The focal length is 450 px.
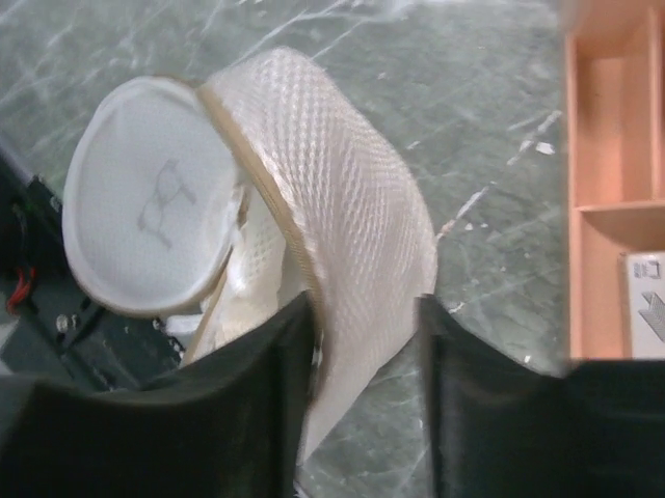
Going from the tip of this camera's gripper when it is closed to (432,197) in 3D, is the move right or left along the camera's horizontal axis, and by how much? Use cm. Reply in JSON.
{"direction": "right", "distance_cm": 4.8}

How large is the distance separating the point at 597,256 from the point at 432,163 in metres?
0.104

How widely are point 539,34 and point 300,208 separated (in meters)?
0.186

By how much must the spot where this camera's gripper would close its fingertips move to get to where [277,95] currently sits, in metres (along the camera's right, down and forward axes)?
(-0.031, -0.073, 0.015)

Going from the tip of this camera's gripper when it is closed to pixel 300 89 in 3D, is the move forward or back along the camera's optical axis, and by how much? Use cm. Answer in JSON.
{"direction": "forward", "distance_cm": 2.2}

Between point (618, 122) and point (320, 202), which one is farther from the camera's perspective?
point (618, 122)

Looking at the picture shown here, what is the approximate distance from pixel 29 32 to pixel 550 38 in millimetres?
379

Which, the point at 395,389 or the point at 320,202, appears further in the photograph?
the point at 395,389

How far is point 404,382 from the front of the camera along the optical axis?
0.269m

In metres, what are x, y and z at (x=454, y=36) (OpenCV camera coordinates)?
(0.071, -0.123, 0.253)

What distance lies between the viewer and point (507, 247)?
0.245 m

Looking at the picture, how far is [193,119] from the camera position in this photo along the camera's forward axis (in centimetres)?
30.7

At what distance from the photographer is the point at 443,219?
25.8 centimetres

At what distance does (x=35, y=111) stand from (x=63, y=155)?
44 millimetres

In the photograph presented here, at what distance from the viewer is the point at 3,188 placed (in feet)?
1.216

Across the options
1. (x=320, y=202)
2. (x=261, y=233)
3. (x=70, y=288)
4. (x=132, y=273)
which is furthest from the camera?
(x=70, y=288)

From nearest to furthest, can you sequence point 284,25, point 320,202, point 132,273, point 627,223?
point 320,202
point 627,223
point 284,25
point 132,273

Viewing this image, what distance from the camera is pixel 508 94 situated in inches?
9.56

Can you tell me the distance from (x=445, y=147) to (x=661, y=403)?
24.1 cm

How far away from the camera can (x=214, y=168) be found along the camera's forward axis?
293 millimetres

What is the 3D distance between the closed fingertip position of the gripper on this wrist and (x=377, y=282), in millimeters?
37

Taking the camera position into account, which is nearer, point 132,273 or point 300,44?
point 300,44

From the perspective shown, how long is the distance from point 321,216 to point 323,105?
4.7 centimetres

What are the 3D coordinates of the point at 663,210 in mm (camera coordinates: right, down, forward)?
(137, -16, 171)

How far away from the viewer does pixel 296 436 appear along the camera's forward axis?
113 mm

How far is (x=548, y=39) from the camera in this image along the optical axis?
0.235m

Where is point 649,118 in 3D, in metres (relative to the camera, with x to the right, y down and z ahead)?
(0.130, -0.054, 0.170)
